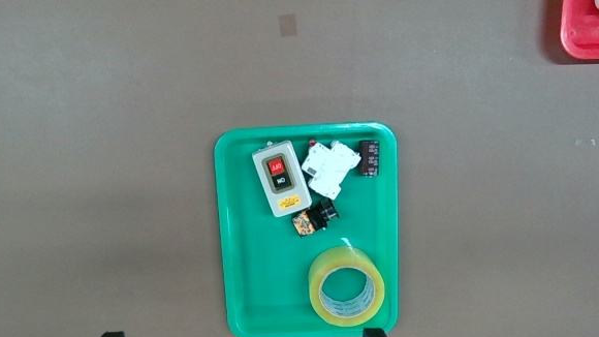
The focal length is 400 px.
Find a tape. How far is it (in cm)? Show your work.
Position in the image: (352, 311)
Endpoints: (347, 247), (347, 326)
Apparent span = 326 − 247 = 79 px
Physical span ≈ 11.7 cm
Depth = focal length × physical span ÷ apparent span = 400 × 11.7 ÷ 79 = 59.2 cm
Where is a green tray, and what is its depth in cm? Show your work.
Position in the image: (266, 259)
Endpoints: (221, 235), (396, 228)
Apparent span = √((396 − 221)² + (235 − 228)²) = 175 px
Physical span ≈ 26.6 cm
Depth = focal length × physical span ÷ apparent span = 400 × 26.6 ÷ 175 = 60.8 cm
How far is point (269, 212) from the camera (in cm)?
62.0
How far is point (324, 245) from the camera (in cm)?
62.9
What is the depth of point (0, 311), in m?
0.659
